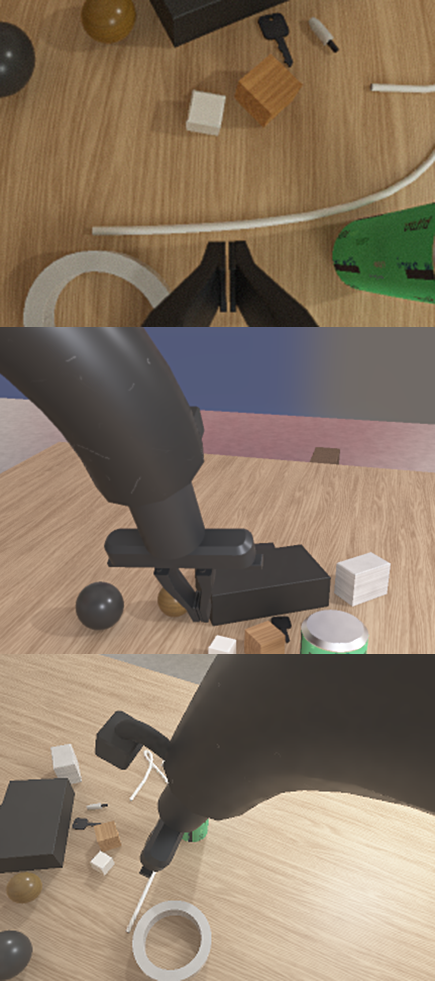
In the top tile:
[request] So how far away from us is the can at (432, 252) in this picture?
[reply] Around 14.7 cm.
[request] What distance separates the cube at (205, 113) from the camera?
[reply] Around 26.4 cm.
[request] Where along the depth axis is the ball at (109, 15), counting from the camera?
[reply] Around 25.7 cm.
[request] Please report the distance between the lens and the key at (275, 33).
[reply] Around 30.3 cm.
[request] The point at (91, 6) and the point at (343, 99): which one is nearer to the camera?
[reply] The point at (91, 6).
